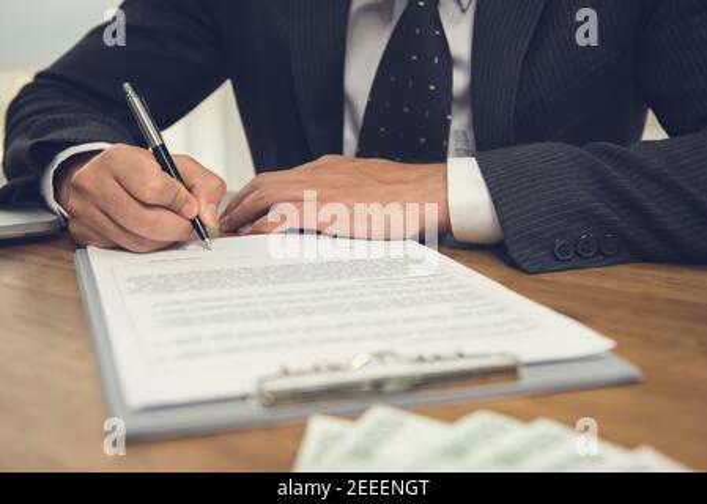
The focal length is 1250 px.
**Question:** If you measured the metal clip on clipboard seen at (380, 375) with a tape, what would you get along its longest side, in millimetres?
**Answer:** around 110 mm

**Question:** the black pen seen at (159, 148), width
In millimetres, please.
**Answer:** around 10 mm

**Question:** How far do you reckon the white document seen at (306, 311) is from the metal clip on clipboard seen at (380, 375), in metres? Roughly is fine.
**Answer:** around 0.09 m

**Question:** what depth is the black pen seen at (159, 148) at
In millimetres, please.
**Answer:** around 808 mm

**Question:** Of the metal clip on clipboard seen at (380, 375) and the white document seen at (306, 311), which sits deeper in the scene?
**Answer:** the white document

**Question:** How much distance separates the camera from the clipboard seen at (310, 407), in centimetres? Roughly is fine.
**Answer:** around 52 cm

